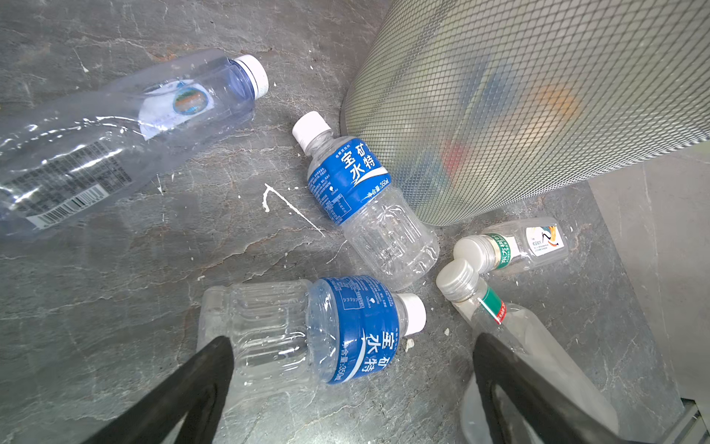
For someone looking through this camera's viewfinder, is the white cap at (247, 60) on their right or left?
(1) right
(2) left
2
To guide a person at the camera from the blue-labelled bottle at (395, 244) to the white cap at (247, 60), do I say go left or right?
(1) right
(2) left
2
If you spun the picture half a turn, which of the white cap at (247, 60) or the blue-labelled bottle at (395, 244) would sit lower in the frame?
(1) the blue-labelled bottle
(2) the white cap
2
